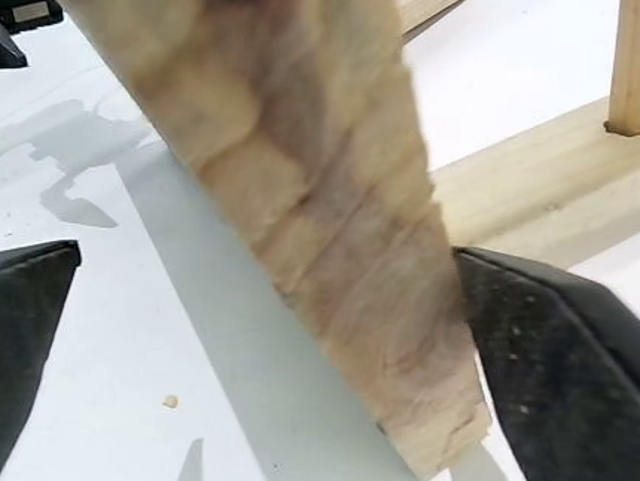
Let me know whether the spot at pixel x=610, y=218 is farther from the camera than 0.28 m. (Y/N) N
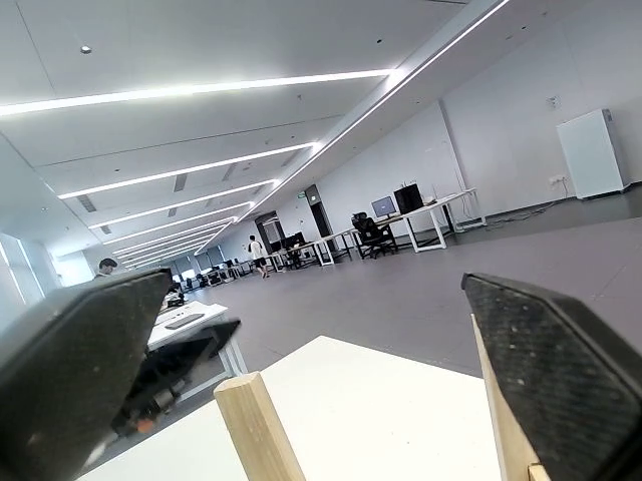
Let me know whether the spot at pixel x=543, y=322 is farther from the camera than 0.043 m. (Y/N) Y
